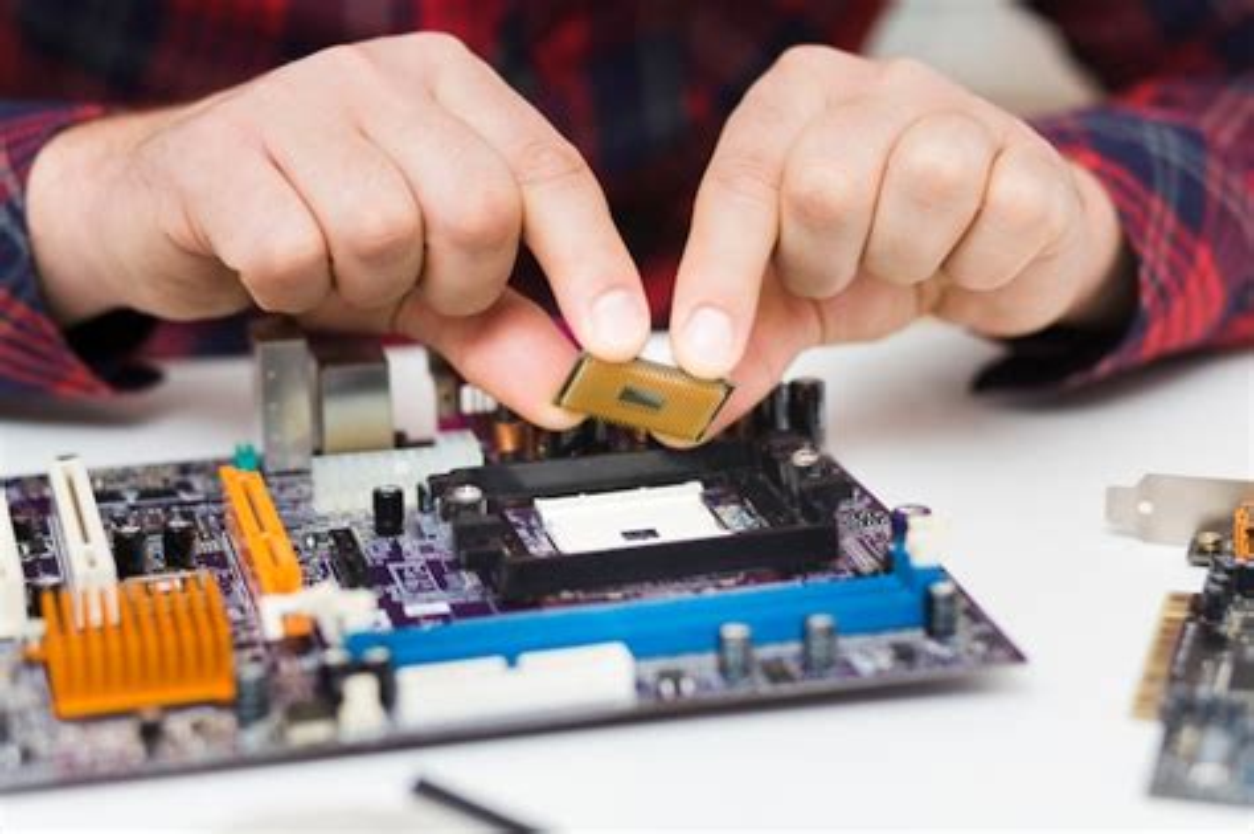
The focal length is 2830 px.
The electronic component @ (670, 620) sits 63.6 centimeters from the camera.
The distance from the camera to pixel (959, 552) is 72.4 centimeters.
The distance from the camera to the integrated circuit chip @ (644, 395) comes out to 70.6 centimeters.
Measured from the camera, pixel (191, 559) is 68.9 centimeters away.
